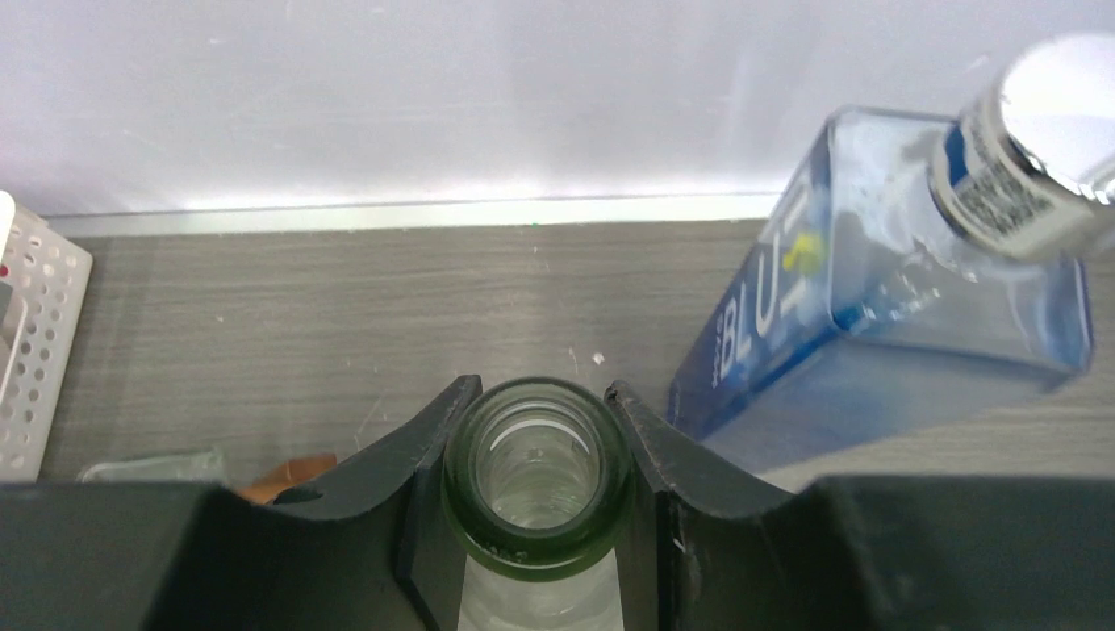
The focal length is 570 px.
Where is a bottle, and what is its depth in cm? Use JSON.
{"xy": [900, 318], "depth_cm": 11.8}
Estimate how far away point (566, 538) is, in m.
0.10
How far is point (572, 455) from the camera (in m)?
0.12
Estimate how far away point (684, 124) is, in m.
0.37
